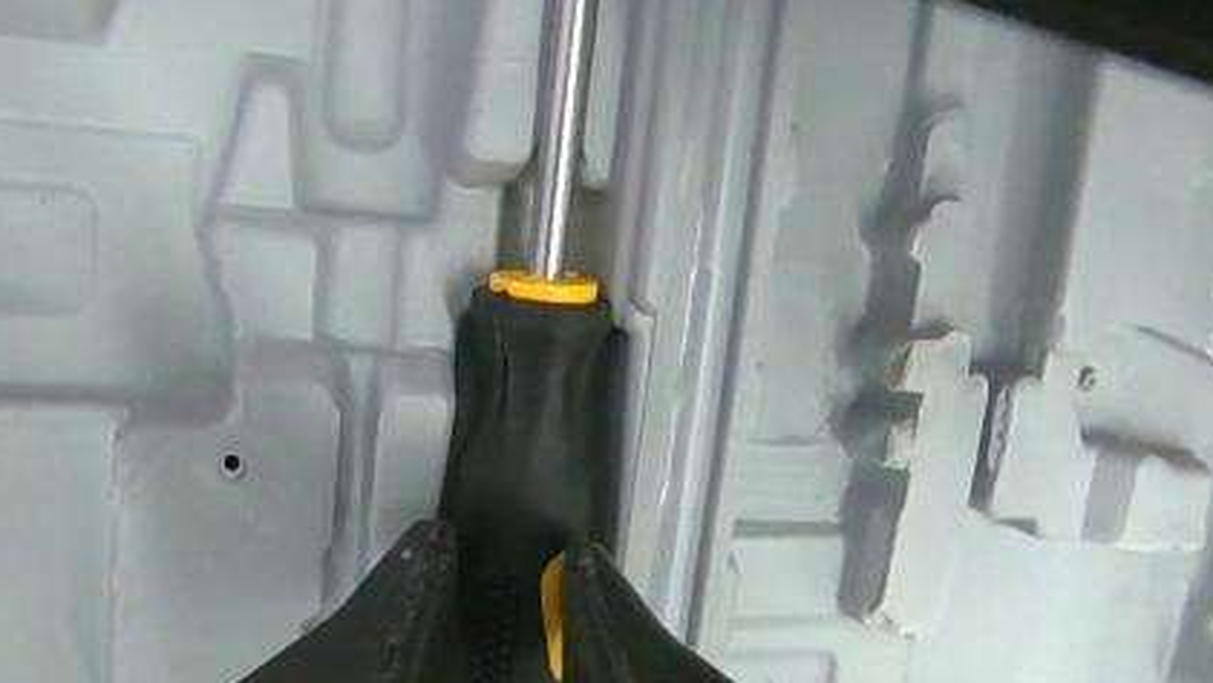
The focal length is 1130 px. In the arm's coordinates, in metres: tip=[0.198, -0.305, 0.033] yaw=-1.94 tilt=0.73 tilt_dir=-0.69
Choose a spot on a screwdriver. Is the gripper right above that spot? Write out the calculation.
Screwdriver: at (540, 353)
Spot straight below the gripper: (504, 562)
Offset right in the picture ≈ 0.003 m
Offset up in the picture ≈ 0.029 m
Picture right, in the arm's axes = (cos(yaw), sin(yaw)) = (cos(-1.94), sin(-1.94)) = (-0.361, -0.933)
Picture up, in the arm's axes = (-sin(yaw), cos(yaw)) = (0.933, -0.361)
Move = offset right × picture right + offset up × picture up = 0.003 × (-0.361, -0.933) + 0.029 × (0.933, -0.361) = (0.026, -0.013) m
New position = tip + move = (0.198, -0.305) + (0.026, -0.013) = (0.224, -0.318) m
Length of the move = √(0.026² + (-0.013)²) = 0.029 m
Lined up (within 0.02 m)? 0.029 ≥ 0.02, so no
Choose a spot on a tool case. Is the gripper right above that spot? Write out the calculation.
Tool case: at (67, 73)
Spot straight below the gripper: (504, 562)
Offset right in the picture ≈ -0.053 m
Offset up in the picture ≈ 0.061 m
Picture right, in the arm's axes = (cos(yaw), sin(yaw)) = (cos(-1.94), sin(-1.94)) = (-0.361, -0.933)
Picture up, in the arm's axes = (-sin(yaw), cos(yaw)) = (0.933, -0.361)
Move = offset right × picture right + offset up × picture up = -0.053 × (-0.361, -0.933) + 0.061 × (0.933, -0.361) = (0.076, 0.027) m
New position = tip + move = (0.198, -0.305) + (0.076, 0.027) = (0.274, -0.278) m
Length of the move = √(0.076² + 0.027²) = 0.081 m
Lined up (within 0.02 m)? 0.081 ≥ 0.02, so no
